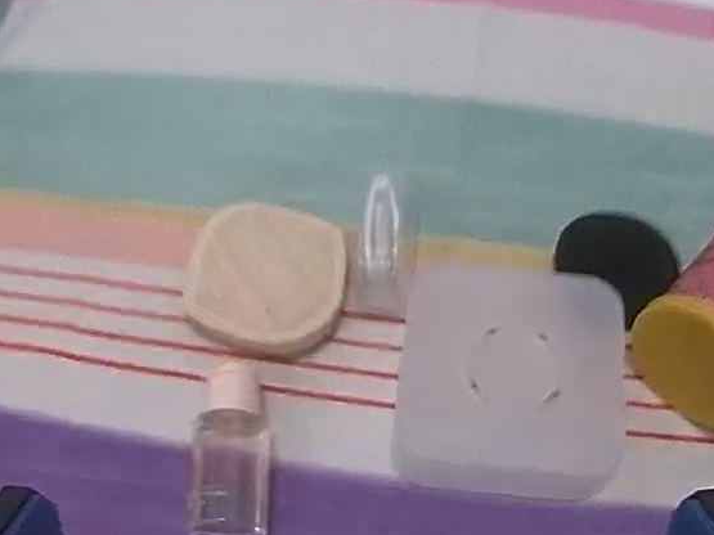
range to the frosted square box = 26.6 centimetres
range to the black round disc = 31.2 centimetres
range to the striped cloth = 40.0 centimetres
